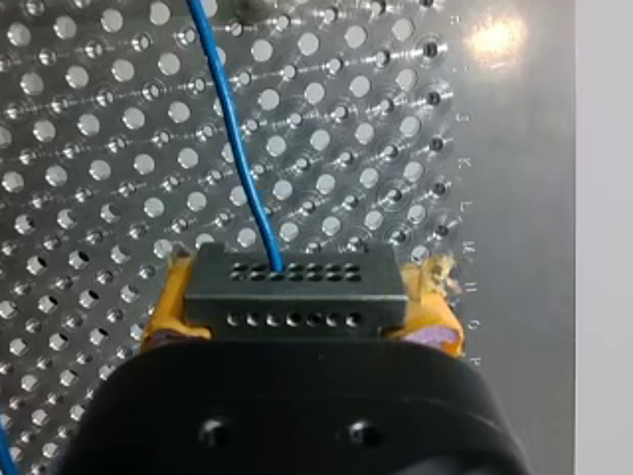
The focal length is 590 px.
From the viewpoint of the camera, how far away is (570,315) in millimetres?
300

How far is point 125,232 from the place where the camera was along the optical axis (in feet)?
0.904

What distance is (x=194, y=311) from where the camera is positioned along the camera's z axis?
0.117 metres

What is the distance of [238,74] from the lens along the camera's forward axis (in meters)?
0.258

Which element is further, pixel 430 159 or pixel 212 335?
pixel 430 159

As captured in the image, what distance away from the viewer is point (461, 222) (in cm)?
28.2

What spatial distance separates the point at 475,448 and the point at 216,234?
219 millimetres

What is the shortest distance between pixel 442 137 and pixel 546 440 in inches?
6.79

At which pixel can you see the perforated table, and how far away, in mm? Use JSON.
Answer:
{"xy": [24, 149], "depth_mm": 263}

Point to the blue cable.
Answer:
(236, 149)

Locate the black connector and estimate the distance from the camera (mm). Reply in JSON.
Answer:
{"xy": [291, 291], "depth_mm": 116}

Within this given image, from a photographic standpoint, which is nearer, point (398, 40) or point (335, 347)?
point (335, 347)

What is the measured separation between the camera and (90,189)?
0.883ft

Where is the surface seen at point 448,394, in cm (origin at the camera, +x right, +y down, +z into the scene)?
(1.7, 2.1, 7.9)

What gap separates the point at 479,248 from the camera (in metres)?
0.286

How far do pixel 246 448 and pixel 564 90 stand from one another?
0.807 ft

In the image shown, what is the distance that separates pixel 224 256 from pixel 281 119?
147mm

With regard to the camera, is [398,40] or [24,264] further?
[24,264]

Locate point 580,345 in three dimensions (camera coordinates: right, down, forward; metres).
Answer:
(0.135, 0.055, 0.309)

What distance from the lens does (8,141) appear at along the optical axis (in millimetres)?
262
